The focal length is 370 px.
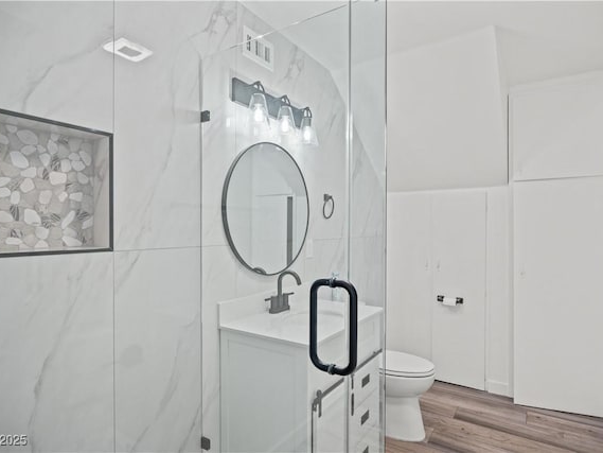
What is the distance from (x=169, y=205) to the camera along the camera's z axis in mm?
1423

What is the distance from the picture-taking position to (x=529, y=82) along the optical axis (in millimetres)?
2796

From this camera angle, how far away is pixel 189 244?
1.49m

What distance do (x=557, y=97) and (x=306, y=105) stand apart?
2453mm

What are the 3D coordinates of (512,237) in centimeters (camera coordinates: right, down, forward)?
(166, 8, 292)

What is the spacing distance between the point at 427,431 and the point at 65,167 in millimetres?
2490

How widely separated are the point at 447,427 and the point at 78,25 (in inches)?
112

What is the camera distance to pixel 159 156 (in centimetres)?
140

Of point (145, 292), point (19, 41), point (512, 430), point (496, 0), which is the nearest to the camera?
point (19, 41)

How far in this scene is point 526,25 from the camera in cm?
208

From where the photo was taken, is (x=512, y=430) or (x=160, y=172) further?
(x=512, y=430)

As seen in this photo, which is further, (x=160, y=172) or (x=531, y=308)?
(x=531, y=308)

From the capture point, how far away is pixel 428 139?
2.94 m

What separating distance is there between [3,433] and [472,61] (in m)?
2.78

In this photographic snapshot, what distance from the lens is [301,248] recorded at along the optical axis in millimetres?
1247

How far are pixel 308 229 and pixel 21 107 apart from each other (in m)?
0.82

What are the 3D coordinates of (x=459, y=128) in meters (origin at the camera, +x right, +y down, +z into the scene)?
(1.18, -0.73, 2.78)

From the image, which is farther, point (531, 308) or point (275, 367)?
point (531, 308)

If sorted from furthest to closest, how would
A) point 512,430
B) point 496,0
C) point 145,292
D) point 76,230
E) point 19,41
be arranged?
1. point 512,430
2. point 496,0
3. point 145,292
4. point 76,230
5. point 19,41

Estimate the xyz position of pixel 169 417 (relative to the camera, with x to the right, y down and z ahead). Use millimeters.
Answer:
(-507, 731, 1442)

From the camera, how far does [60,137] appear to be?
1053 mm

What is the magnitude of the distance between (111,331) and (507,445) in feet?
7.70

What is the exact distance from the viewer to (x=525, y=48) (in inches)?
92.5
